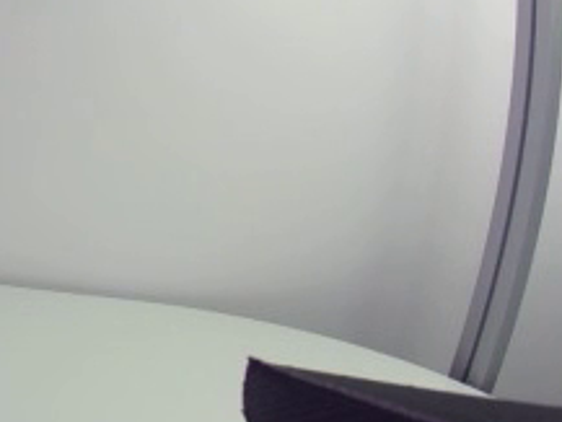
What's the depth to the spot at pixel column 438, row 68 in centimetres? Reply in plain English.
Close to 91.0 cm.
Tell me the distance between the camera and the spot at pixel column 53, row 203. Give it in centimetres. Reply in plain English.
Estimated at 74.0 cm.
distance camera the spot at pixel column 120, row 392
Give it in centimetres. Reply in plain English.
Close to 50.7 cm.
What is the Euclidean distance between the spot at pixel column 53, row 203 and the spot at pixel column 172, row 128 in centimetres? Reply in plain English.
19.0 cm or so.
Distance of the spot at pixel column 172, row 128 from the lens in centimetres? Reply in plain English.
Somewhere near 77.9 cm.
